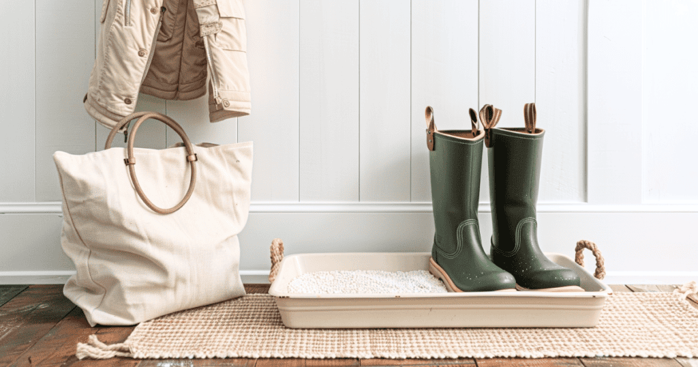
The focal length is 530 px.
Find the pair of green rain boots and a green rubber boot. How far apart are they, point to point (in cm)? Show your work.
Pair of green rain boots: at (504, 204), depth ≈ 103.0 cm
Green rubber boot: at (519, 205), depth ≈ 101.7 cm
Offset across the image ≈ 2.4 cm
Depth offset = 103.0 − 101.7 = 1.3 cm
Total distance = √(offset across the image² + depth offset²) = √(2.4² + 1.3²) = 2.7 cm
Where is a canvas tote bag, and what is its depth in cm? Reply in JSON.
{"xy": [153, 225], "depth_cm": 94.4}
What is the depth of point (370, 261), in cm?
116.3
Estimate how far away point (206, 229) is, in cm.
100.8
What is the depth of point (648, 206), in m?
1.214
